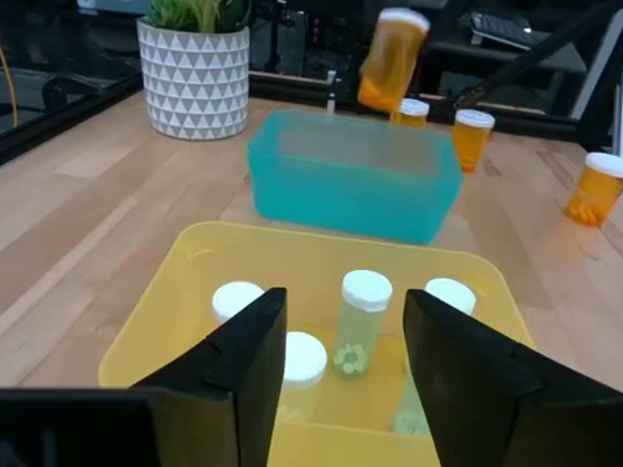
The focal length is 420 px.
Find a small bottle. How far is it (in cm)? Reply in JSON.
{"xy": [366, 286], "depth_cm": 22.7}
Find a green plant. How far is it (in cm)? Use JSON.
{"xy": [168, 18], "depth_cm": 46.9}
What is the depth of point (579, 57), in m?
0.91
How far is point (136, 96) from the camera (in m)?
0.66
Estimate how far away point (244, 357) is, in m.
0.07
